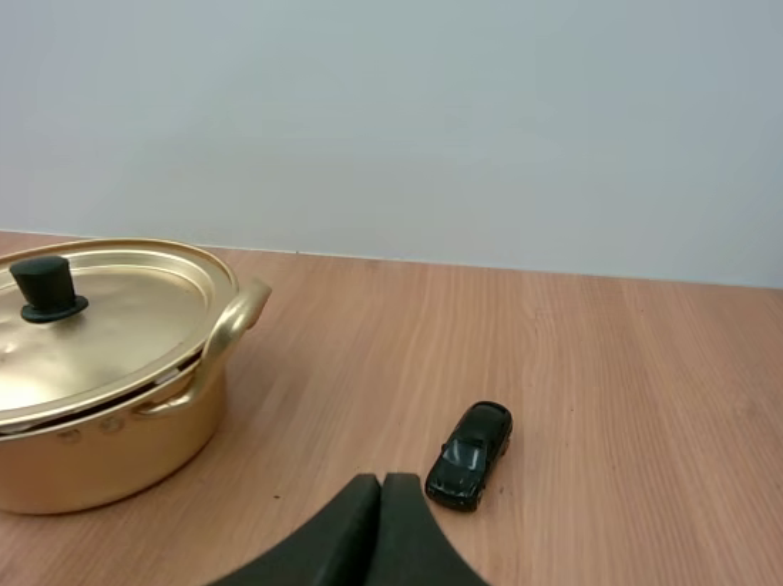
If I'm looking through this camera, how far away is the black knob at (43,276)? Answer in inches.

roughly 10 inches

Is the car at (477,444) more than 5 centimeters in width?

no

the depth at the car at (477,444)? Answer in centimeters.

roughly 28 centimeters

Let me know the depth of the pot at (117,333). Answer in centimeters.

roughly 26 centimeters

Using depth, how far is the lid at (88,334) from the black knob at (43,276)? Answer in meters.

roughly 0.03 meters

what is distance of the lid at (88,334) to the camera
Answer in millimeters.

roughly 254 millimeters

